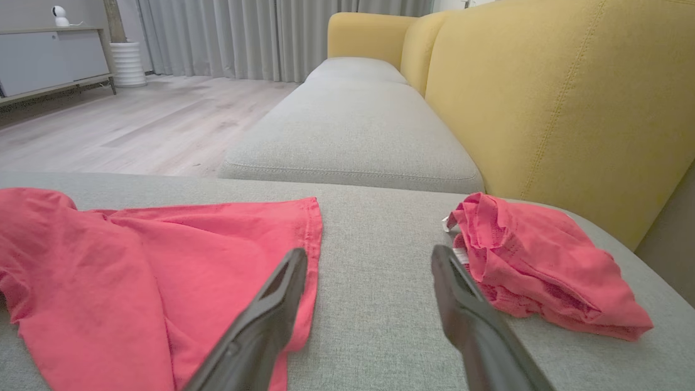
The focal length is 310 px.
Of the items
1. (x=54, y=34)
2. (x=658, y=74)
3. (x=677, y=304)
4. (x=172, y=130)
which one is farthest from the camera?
(x=54, y=34)

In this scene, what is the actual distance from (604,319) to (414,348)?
13.9 centimetres

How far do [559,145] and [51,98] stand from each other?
11.212 feet

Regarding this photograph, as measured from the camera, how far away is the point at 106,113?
217.6cm

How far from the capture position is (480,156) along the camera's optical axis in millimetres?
698

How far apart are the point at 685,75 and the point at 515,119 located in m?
0.241

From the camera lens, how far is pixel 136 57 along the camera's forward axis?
116.49 inches

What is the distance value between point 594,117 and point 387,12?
10.910 feet

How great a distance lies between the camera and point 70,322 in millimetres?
197

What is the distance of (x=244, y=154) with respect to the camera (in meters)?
0.630

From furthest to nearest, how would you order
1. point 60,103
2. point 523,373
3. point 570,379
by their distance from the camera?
point 60,103 > point 570,379 > point 523,373

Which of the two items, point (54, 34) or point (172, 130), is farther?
point (54, 34)

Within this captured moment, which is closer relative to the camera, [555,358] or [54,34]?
[555,358]

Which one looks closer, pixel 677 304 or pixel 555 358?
pixel 555 358

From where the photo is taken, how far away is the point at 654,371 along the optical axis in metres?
0.192

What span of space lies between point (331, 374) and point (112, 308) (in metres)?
0.153

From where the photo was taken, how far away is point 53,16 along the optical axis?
7.919 feet

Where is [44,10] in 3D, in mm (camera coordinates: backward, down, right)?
(-2344, -1331, -2183)

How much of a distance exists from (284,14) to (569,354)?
3815 millimetres

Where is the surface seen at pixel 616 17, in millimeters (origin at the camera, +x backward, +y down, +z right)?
(-427, -252, 379)

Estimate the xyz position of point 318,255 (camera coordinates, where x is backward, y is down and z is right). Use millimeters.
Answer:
(-279, 55, -26)

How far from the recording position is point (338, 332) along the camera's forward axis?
21.0 cm

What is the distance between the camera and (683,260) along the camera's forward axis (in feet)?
1.606
